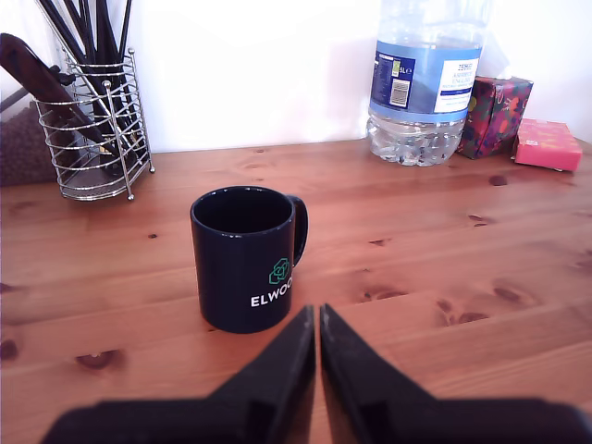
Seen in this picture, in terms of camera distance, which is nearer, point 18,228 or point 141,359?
point 141,359

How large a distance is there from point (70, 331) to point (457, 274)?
357 mm

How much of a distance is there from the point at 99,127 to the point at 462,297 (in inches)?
17.51

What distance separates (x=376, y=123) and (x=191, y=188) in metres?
0.309

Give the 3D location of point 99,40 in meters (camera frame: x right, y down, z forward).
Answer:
(-0.244, -0.228, 0.514)

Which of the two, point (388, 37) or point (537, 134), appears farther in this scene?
point (537, 134)

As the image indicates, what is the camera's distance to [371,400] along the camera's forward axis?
7.3 centimetres

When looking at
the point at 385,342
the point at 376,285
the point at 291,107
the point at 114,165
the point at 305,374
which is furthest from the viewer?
the point at 291,107

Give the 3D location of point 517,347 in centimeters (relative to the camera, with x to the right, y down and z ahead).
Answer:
(17.8, 9.9, 34.1)

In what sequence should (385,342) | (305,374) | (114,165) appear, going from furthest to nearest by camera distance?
(114,165) → (385,342) → (305,374)

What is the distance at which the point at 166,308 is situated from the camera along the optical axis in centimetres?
36.5

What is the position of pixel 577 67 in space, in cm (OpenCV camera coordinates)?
(54.1, -30.6, 81.0)

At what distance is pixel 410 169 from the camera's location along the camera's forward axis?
654mm

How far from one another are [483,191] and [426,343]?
0.330 meters

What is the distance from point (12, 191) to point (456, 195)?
590mm

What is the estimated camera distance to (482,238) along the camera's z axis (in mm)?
487

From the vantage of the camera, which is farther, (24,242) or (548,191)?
(548,191)

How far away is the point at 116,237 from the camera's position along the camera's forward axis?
45.9 centimetres

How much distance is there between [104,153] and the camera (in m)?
0.512

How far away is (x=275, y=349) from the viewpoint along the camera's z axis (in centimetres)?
9.7

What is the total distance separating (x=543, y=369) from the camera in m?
0.323

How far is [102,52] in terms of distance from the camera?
0.516 m

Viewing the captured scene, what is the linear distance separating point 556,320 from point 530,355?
60mm
